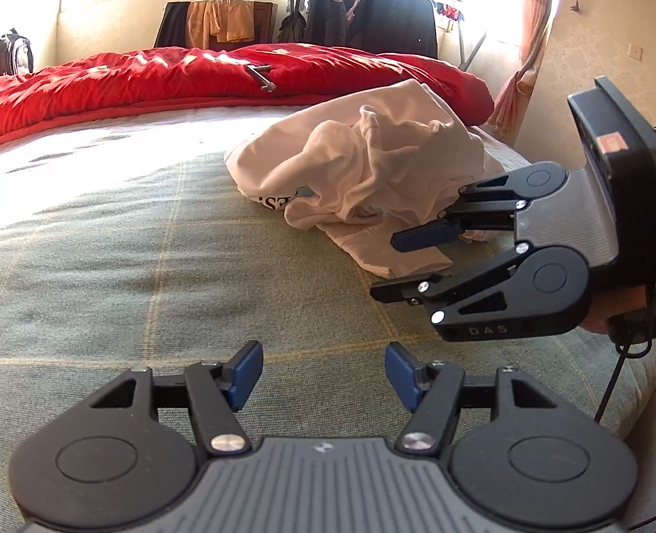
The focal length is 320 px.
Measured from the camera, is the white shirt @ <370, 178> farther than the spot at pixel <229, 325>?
yep
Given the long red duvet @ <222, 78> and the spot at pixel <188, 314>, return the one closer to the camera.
the spot at pixel <188, 314>
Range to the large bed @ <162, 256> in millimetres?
237 millimeters
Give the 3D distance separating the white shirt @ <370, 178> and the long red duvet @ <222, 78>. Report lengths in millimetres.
615 millimeters
